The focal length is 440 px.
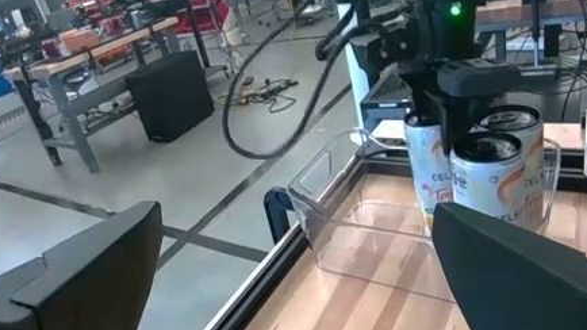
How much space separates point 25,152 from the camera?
3.996 m

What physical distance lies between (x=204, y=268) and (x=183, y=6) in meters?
2.798

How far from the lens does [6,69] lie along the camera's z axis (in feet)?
10.359

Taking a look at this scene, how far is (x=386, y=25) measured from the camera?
380 mm

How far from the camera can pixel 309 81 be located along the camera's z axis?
12.592ft

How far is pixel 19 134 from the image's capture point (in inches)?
176.96

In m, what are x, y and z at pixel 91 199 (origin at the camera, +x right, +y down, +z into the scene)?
(-1.358, 0.232, 2.858)

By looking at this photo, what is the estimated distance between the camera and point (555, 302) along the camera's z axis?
72 mm

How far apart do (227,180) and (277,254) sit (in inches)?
85.69

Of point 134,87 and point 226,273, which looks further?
point 134,87

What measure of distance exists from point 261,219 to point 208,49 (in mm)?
3122

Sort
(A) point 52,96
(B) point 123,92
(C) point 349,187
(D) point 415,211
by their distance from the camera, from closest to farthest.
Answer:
(D) point 415,211 < (C) point 349,187 < (A) point 52,96 < (B) point 123,92

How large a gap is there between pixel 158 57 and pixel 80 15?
0.689 metres

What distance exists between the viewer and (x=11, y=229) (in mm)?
2726

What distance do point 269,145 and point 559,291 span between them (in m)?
2.912

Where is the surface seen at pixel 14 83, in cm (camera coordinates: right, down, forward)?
(-216.2, -63.1, 320.6)

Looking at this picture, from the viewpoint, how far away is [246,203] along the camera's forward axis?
2.412 m

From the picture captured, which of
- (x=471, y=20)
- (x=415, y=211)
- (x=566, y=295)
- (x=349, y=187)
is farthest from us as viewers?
(x=349, y=187)

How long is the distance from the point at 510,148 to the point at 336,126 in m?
2.673

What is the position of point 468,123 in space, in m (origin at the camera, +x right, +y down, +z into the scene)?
(0.153, -0.036, 0.392)

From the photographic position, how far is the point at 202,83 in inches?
138.86

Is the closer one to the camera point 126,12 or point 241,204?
point 241,204
